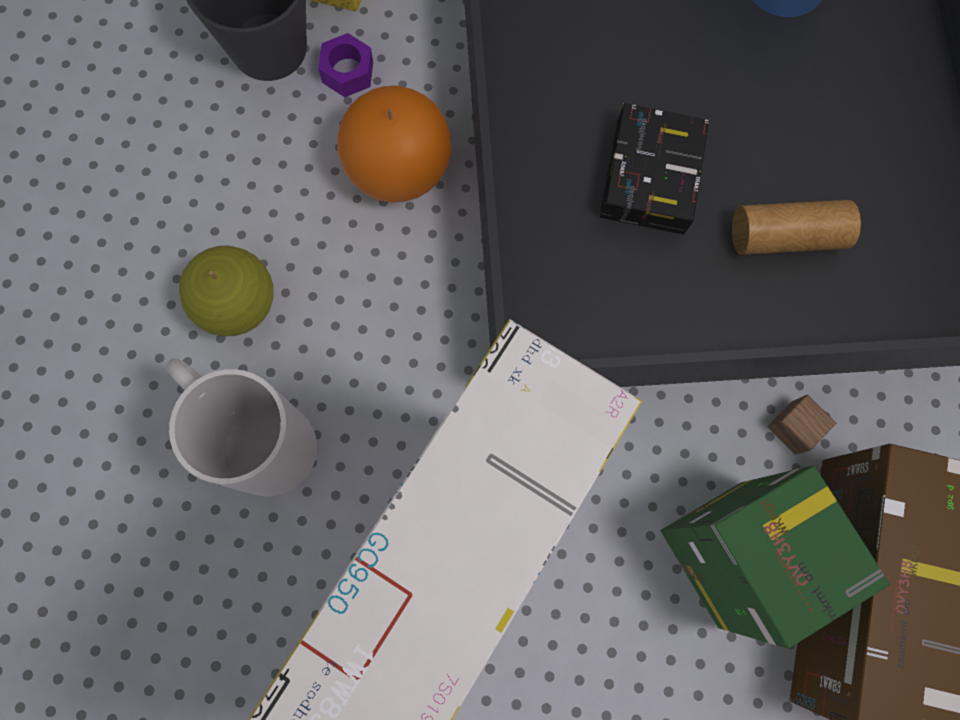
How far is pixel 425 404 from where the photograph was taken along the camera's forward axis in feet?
1.972

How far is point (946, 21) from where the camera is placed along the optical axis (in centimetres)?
67.8

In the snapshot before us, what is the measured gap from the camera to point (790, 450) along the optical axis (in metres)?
0.602

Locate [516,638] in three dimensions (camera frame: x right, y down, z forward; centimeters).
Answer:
(2.5, 19.1, 56.7)

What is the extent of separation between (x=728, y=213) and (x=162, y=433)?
0.453m

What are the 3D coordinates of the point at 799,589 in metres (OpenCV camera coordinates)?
(0.177, 0.127, 0.458)

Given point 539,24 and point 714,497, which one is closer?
point 714,497

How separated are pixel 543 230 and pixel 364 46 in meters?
0.200

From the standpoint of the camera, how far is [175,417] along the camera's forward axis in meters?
0.480

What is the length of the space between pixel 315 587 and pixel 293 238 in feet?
0.843

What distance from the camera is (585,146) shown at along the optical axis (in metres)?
0.648

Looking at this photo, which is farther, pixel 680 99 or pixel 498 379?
pixel 680 99

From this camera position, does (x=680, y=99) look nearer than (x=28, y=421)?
No

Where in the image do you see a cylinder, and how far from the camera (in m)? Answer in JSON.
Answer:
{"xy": [796, 227], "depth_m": 0.600}

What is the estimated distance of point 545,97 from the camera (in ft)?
2.153

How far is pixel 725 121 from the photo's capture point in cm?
65.7

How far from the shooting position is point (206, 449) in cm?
53.9

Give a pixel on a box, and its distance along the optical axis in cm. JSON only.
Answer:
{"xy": [775, 557], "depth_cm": 46.1}

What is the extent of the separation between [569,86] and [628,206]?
12.3cm
